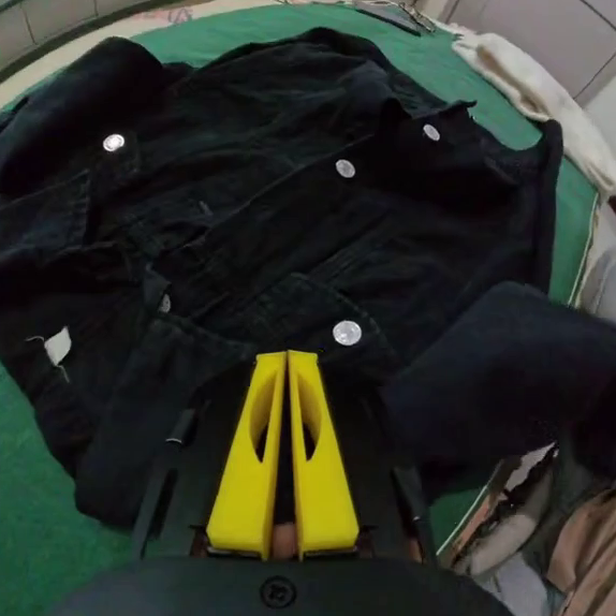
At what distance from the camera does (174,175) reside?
0.727 ft

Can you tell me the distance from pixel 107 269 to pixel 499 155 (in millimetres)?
422

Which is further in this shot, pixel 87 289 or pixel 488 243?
pixel 488 243

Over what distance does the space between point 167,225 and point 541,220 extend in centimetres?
36.2

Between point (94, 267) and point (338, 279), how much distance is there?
17.2 centimetres

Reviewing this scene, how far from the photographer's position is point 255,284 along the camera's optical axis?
0.656 ft

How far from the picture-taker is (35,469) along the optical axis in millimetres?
127

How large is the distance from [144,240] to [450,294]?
233mm

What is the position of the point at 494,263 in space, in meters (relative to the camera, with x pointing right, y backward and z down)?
(0.168, -0.246, -0.046)

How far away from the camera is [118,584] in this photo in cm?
3.3

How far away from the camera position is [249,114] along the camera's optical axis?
26.6cm

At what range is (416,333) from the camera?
20.8 cm

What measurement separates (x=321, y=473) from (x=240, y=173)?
9.11 inches

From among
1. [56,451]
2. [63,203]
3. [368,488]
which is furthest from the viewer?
[63,203]

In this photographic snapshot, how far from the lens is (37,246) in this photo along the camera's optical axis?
0.171m

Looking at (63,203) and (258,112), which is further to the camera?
(258,112)

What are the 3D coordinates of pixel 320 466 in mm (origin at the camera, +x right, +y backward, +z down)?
(4, -72, 41)

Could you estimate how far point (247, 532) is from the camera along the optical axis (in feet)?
0.174

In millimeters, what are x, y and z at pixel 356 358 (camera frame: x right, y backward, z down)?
(32, -191, 32)

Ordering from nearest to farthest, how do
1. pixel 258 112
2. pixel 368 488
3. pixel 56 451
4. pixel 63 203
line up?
1. pixel 368 488
2. pixel 56 451
3. pixel 63 203
4. pixel 258 112

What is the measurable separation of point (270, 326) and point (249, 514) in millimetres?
139

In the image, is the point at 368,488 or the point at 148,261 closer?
the point at 368,488

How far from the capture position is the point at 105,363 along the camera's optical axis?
16.6 centimetres
